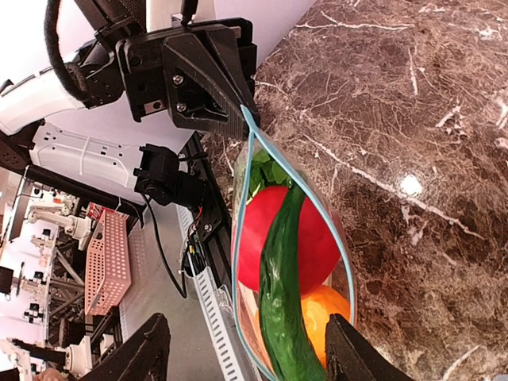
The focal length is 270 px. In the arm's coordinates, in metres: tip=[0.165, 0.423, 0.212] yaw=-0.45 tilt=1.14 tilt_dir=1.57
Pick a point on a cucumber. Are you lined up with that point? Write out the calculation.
Cucumber: pixel (295, 363)
Going straight down, the gripper lands at: (390, 316)
Error right in the picture ≈ -0.012 m
Error up in the picture ≈ -0.020 m
Picture right, in the arm's axes = (cos(yaw), sin(yaw)) = (cos(-0.45), sin(-0.45)) = (0.900, -0.435)
Picture up, in the arm's axes = (-sin(yaw), cos(yaw)) = (0.435, 0.900)
Move = error right × picture right + error up × picture up = -0.012 × (0.900, -0.435) + (-0.020) × (0.435, 0.900) = (-0.019, -0.013) m
Target = tip + move = (0.165, 0.423) + (-0.019, -0.013) = (0.146, 0.410) m
Distance to move = √((-0.019)² + (-0.013)²) = 0.023 m
Lined up (within 0.02 m)? 0.023 ≥ 0.02, so no
